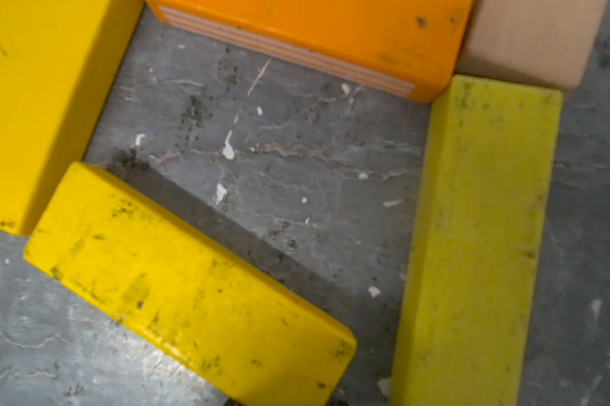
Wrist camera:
How long is the bottom yellow block from one end to the other (millimeters)? Tell me briefly.
Answer:
87 mm, roughly.
For my lab report, what is the width of the bottom yellow block (millimeters)? Tell me briefly.
Answer:
Probably around 29 mm.
the depth at the yellow-green bar at <476, 261> (millimeters)? Tell me briefly.
Answer:
Looks like 85 mm.
From this vantage point, how far off is the tan bar at <542, 3> (millimeters)? Tell me briefly.
Answer:
Close to 85 mm.
The yellow-green bar at <476, 261> and the orange bar at <305, 8>: distance (millimeters)? Answer in a sentence.
Answer:
My estimate is 77 mm.
